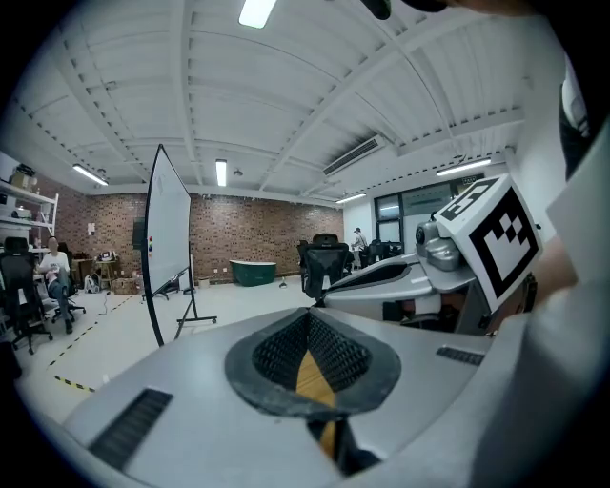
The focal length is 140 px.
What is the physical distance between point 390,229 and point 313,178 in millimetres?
3159

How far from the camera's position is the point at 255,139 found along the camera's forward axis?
7.157ft

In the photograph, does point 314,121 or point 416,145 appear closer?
point 314,121

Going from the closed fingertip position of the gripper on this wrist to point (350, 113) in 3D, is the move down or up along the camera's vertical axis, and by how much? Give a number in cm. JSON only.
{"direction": "up", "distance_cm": 190.3}

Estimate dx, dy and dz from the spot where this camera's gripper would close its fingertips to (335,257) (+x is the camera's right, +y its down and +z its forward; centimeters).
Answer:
(30.4, 13.2, 145.7)

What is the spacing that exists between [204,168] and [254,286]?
10.500 ft

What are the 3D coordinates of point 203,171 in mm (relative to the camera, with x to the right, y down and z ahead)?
(-2573, -1747, 2929)

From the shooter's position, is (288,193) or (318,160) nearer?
(318,160)

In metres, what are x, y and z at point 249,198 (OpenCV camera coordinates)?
(-1.719, -1.267, 4.039)

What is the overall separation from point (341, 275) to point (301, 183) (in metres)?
3.405

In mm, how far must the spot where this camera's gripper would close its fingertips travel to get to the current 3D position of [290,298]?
2833

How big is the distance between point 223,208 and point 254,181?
46.03 inches

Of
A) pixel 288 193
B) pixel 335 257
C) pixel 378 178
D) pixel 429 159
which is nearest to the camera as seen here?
pixel 335 257

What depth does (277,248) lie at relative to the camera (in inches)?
174.65

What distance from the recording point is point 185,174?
2.844 metres

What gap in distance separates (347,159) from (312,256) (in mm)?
2064

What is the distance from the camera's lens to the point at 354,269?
4.984m

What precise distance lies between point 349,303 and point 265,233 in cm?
433.3

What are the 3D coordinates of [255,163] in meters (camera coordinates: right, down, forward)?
(-1.170, -1.788, 2.978)

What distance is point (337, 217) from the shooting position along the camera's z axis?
5894 mm

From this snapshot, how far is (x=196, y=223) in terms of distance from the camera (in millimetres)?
3238

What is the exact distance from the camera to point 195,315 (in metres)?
1.570

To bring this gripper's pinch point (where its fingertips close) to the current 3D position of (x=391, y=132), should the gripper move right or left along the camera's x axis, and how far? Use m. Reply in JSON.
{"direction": "right", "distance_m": 1.463}

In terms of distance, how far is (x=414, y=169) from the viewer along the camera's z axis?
123.17 inches

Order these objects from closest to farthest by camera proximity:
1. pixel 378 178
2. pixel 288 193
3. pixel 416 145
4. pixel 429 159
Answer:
1. pixel 416 145
2. pixel 429 159
3. pixel 378 178
4. pixel 288 193

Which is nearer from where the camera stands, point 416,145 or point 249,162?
point 416,145

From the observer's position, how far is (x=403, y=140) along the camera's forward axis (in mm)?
2070
